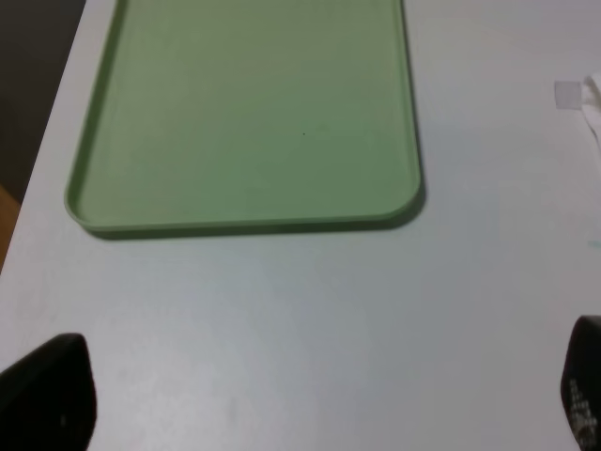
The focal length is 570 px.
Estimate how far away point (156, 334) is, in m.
0.366
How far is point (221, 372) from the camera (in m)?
0.349
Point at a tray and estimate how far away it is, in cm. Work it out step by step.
Pixel: (242, 116)
Opposite edges: (86, 118), (413, 118)
Span in pixels = 413 - 86 = 327 px
Physical span: about 25.9 cm
Distance from the camera = focal length * physical span / span in pixels = 570 * 25.9 / 327 = 45.1 cm
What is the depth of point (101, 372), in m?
0.356
